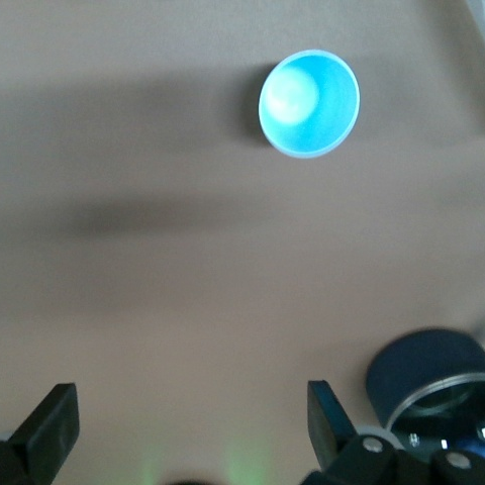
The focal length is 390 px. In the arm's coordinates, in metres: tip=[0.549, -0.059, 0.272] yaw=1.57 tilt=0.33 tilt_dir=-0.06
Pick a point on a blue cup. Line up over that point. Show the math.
Blue cup: pixel (308, 110)
Spot straight below the gripper: (210, 191)
Gap right in the image ≈ 0.091 m
Gap up in the image ≈ 0.081 m
Image right, in the arm's axes = (cos(yaw), sin(yaw)) = (cos(1.57), sin(1.57)) = (0.001, 1.000)
Image up, in the arm's axes = (-sin(yaw), cos(yaw)) = (-1.000, 0.001)
Move = gap right * image right + gap up * image up = 0.091 * (0.001, 1.000) + 0.081 * (-1.000, 0.001) = (-0.081, 0.091) m
New position = tip + move = (0.549, -0.059) + (-0.081, 0.091) = (0.468, 0.032) m
Length of the move = sqrt((-0.081)^2 + 0.091^2) = 0.122 m
Lined up before moving (within 0.02 m)? 0.122 >= 0.02, so no
